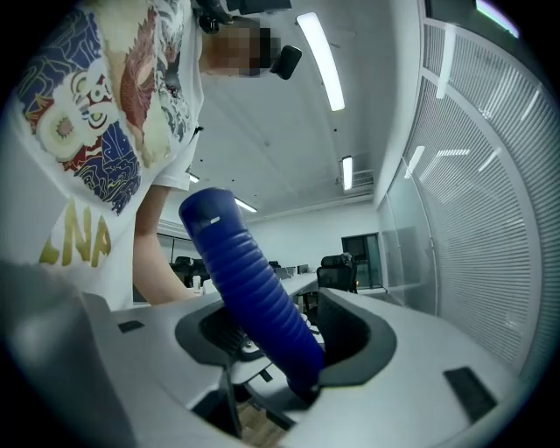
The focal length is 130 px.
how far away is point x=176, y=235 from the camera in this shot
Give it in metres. About 3.303 m from the camera.
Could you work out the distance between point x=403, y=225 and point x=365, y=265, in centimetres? My estimate is 253.3 cm.
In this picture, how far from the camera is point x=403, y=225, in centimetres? Its depth is about 181.4 cm.
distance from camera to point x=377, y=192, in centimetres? Its depth is about 275.6 cm.
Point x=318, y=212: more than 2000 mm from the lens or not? Yes.
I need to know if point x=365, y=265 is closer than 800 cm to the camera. Yes.
